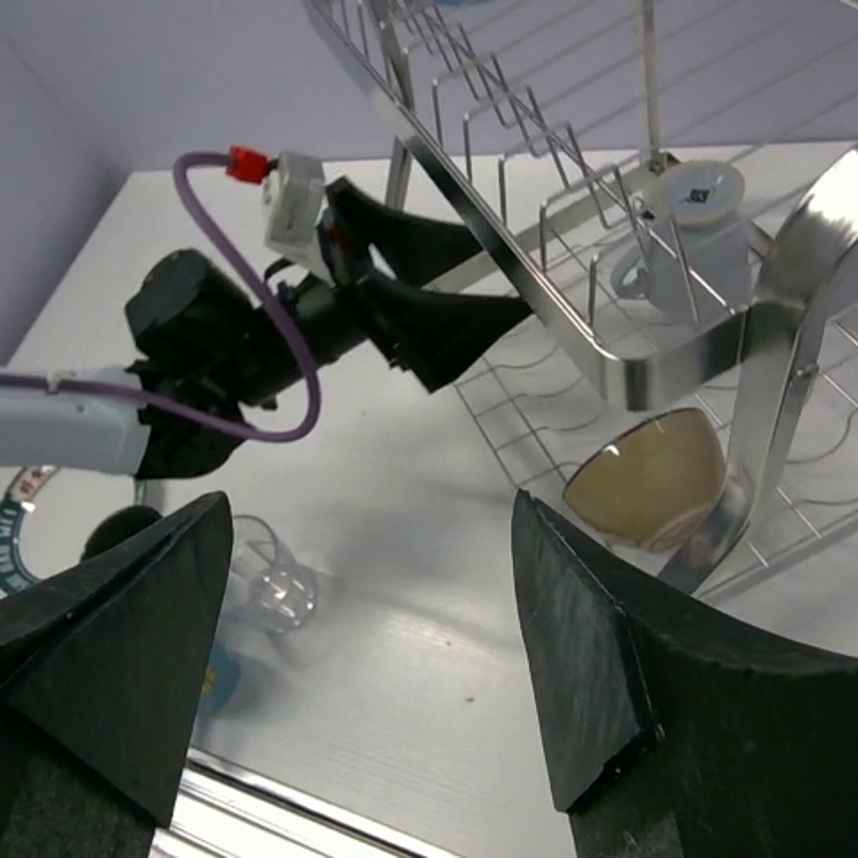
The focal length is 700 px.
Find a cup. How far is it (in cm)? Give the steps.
Position in the image: (698, 192)
Opposite edges: (681, 163), (681, 319)
Apparent span = 319 − 163 = 156 px
Actual span ≈ 12.6 cm
Depth = focal length × actual span / apparent span = 700 × 12.6 / 156 = 56.5 cm
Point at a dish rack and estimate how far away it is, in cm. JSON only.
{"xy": [830, 415], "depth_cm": 50.6}
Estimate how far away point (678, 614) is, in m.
0.084
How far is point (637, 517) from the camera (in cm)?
44.9
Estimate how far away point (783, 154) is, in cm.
69.3
